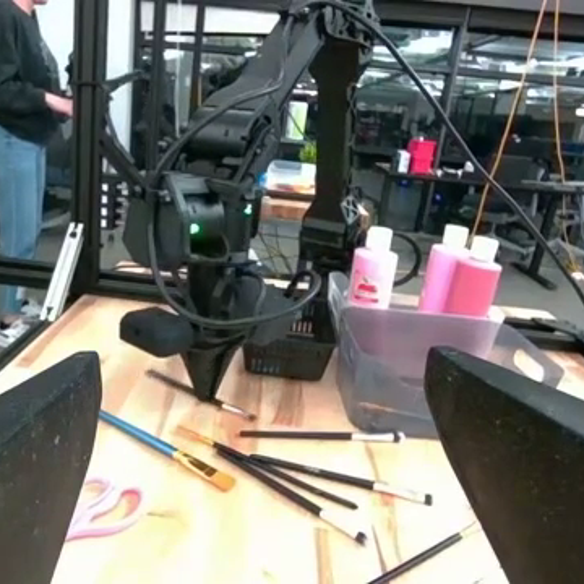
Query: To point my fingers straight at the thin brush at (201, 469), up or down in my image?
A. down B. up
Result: A
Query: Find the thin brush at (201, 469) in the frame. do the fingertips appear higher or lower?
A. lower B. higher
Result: B
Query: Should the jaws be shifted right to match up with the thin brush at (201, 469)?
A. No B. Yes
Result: A
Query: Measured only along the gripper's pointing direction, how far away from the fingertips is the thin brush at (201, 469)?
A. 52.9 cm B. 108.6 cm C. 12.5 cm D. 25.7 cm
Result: D
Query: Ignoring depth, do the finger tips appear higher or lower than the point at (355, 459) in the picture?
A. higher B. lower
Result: A
